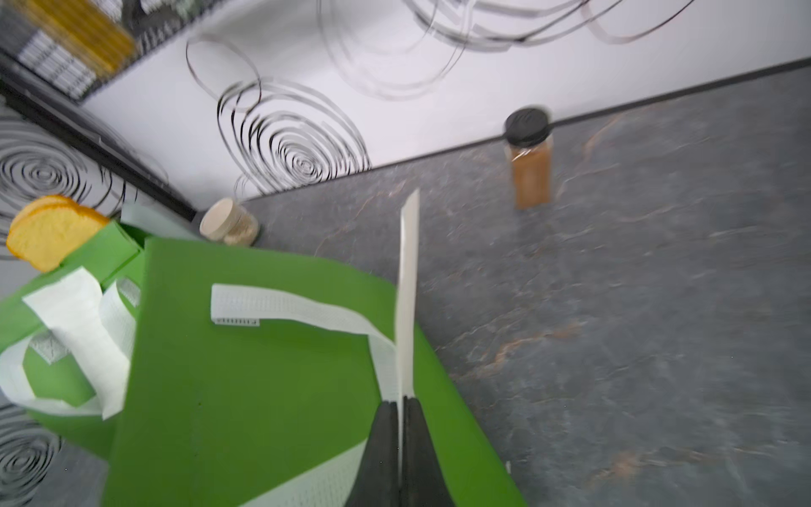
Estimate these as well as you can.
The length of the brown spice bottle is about 10.6cm.
